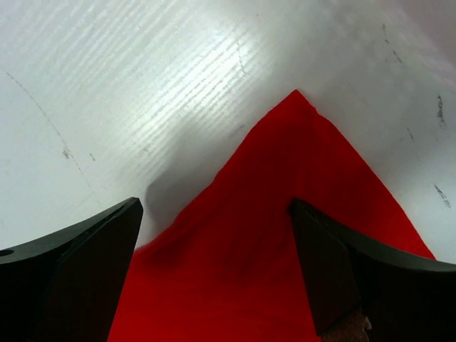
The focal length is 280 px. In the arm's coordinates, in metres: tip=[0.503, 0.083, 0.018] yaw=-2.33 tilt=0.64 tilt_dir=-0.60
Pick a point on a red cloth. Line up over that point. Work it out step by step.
Red cloth: pixel (219, 278)
Spot straight below the gripper: (217, 204)
Offset right in the image ~ 0.001 m
Offset up in the image ~ -0.045 m
Image right, in the arm's axes = (cos(yaw), sin(yaw)) = (cos(-2.33), sin(-2.33)) = (-0.688, -0.725)
Image up, in the arm's axes = (-sin(yaw), cos(yaw)) = (0.725, -0.688)
Move = offset right * image right + offset up * image up = 0.001 * (-0.688, -0.725) + (-0.045) * (0.725, -0.688) = (-0.033, 0.030) m
New position = tip + move = (0.503, 0.083) + (-0.033, 0.030) = (0.470, 0.113) m
Length of the move = sqrt((-0.033)**2 + 0.030**2) = 0.045 m
Already lined up (within 0.02 m)? 0.045 >= 0.02, so no
